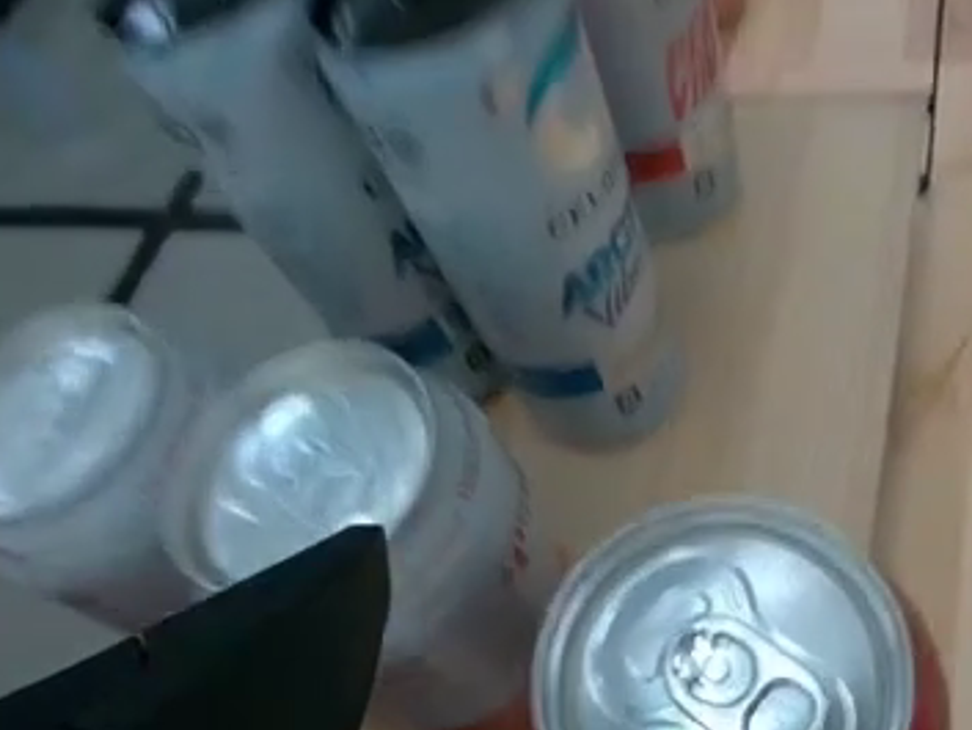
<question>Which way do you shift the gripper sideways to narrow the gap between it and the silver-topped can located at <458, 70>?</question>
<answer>Left.</answer>
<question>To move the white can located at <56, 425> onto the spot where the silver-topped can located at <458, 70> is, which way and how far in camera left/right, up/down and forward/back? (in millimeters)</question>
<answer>86 millimetres right, 72 millimetres up and 5 millimetres back.</answer>
